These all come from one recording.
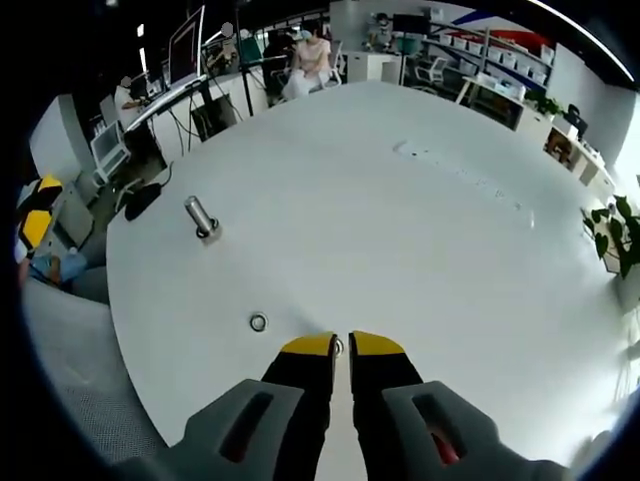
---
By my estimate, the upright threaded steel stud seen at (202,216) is 21.9 centimeters from the camera.
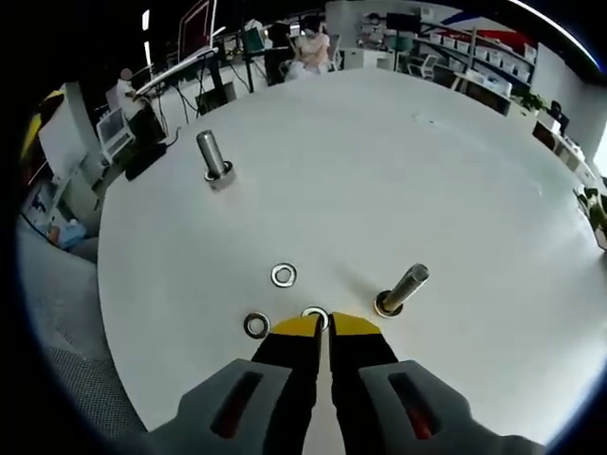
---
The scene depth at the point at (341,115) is 31.1 centimeters.
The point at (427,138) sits 26.0 centimeters from the camera.
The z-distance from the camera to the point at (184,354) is 10.1 centimeters.
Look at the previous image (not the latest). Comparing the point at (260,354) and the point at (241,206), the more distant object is the point at (241,206).
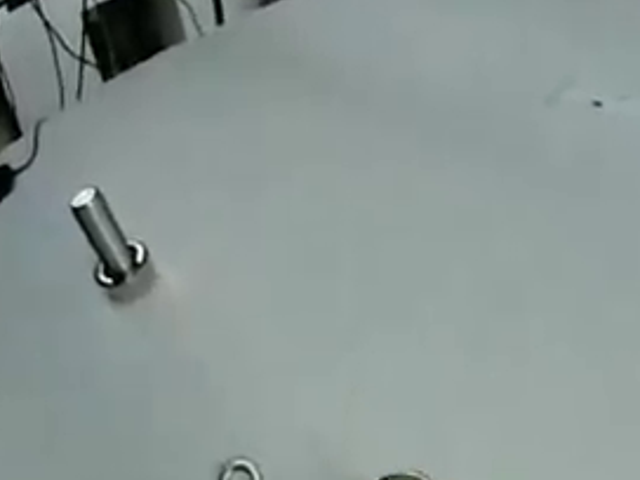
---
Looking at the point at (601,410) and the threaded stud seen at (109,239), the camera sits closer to the point at (601,410).
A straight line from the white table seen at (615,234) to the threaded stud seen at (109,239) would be 28.0 centimeters long.
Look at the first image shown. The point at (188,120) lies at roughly 132.1 centimeters from the camera.
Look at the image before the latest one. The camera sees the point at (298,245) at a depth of 15.7 centimeters.
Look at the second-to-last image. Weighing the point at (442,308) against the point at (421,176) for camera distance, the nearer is the point at (442,308).
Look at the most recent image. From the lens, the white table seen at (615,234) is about 24.5 centimeters away.
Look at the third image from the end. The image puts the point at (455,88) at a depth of 321.9 centimeters.
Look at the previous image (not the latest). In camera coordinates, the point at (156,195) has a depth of 21.6 centimeters.
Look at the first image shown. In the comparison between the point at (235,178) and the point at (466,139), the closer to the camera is the point at (235,178).
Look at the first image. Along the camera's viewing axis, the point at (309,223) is 26.0 centimeters out.
